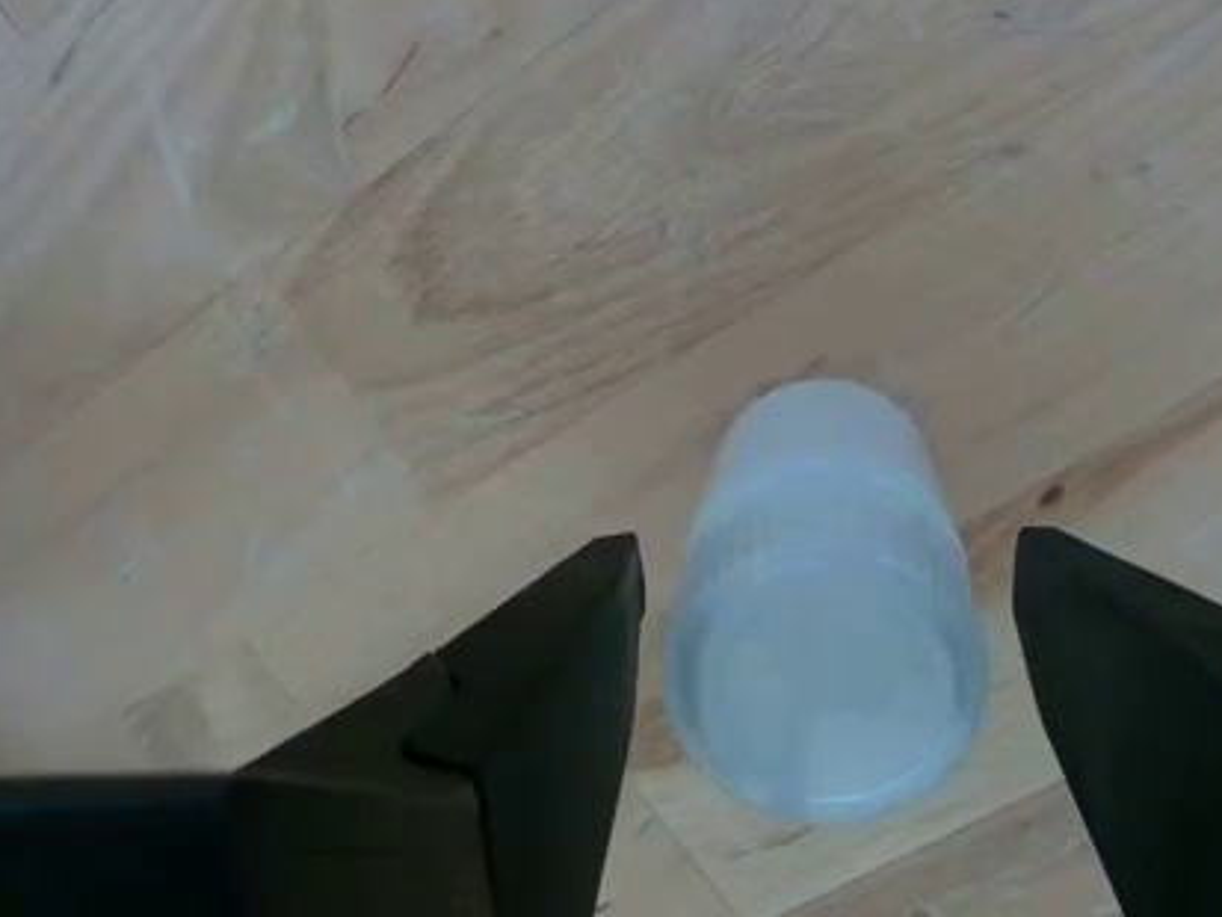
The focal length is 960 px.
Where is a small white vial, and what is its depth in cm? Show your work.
Pixel: (824, 607)
Endpoints: (679, 600), (974, 600)
Size in pixels = 974 - 679 = 295 px
Real size ≈ 3.2 cm
Distance = focal length × real size / size in pixels = 960 × 3.2 / 295 = 10.4 cm
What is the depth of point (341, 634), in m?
0.178
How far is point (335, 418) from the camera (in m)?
0.166
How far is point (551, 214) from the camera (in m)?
0.151
